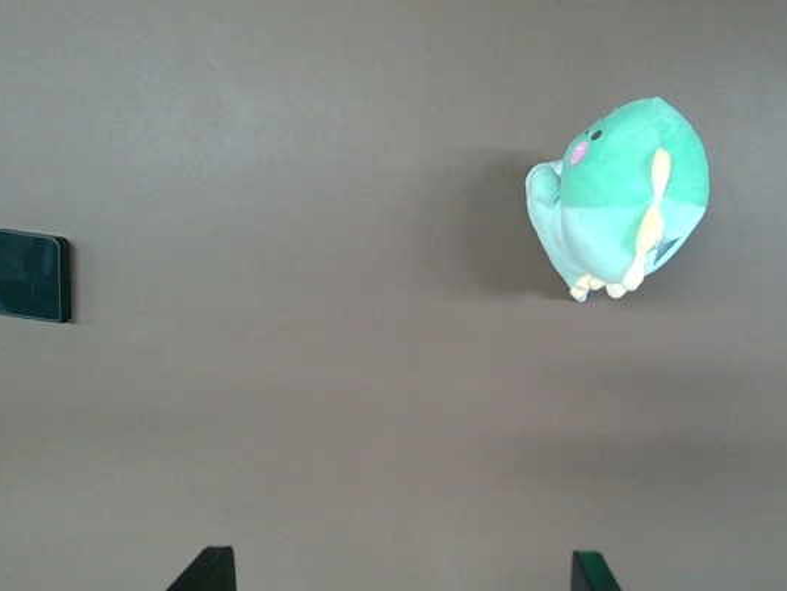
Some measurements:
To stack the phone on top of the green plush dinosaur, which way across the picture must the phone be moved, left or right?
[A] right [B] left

A

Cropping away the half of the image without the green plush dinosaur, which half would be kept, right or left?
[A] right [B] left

A

